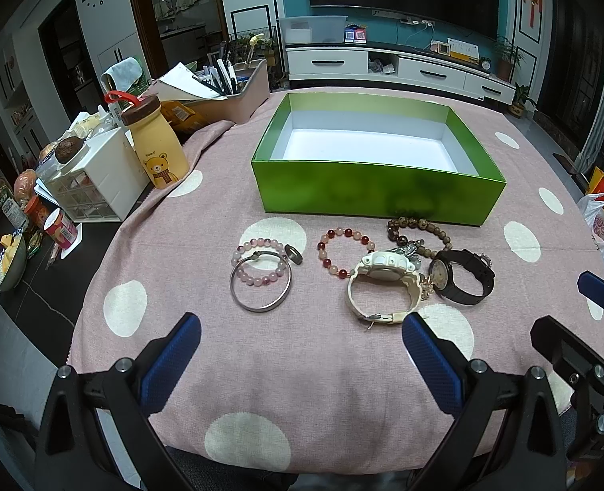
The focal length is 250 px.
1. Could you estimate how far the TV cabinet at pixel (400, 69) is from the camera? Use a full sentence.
The TV cabinet at pixel (400, 69) sits 1.383m from the camera.
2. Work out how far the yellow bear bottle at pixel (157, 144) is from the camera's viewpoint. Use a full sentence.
From the lens, the yellow bear bottle at pixel (157, 144) is about 0.285m away.
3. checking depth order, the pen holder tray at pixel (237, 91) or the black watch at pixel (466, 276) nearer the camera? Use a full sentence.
Weighing the pen holder tray at pixel (237, 91) against the black watch at pixel (466, 276) for camera distance, the nearer is the black watch.
